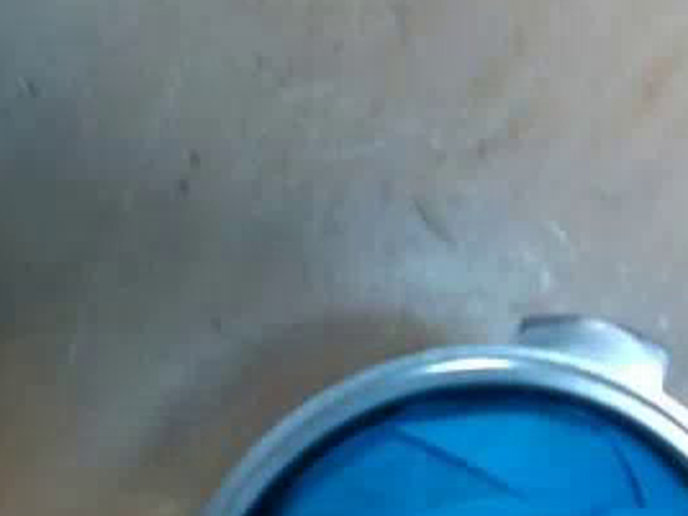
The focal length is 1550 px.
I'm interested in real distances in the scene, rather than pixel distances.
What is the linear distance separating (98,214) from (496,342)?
46 mm

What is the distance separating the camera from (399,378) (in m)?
0.139

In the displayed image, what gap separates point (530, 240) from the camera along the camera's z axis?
7.01 inches

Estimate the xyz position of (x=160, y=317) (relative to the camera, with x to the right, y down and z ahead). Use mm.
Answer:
(-20, 7, 172)

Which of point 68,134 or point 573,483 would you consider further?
point 68,134

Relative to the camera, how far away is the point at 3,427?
0.169 metres

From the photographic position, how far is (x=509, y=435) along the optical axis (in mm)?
134

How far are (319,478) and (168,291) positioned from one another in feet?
0.145

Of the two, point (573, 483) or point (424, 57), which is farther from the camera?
point (424, 57)

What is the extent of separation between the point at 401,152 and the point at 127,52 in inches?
1.24

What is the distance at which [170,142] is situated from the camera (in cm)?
17.3

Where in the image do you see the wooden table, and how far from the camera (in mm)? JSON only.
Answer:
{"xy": [378, 78], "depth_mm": 177}

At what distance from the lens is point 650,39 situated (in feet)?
0.595

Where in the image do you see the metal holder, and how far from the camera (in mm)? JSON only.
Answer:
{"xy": [465, 396], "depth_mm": 138}

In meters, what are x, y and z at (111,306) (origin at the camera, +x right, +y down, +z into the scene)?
(-0.025, 0.005, 0.171)

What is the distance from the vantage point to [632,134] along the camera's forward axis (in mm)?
180

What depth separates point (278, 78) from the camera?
0.575 ft

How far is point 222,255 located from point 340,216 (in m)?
0.014
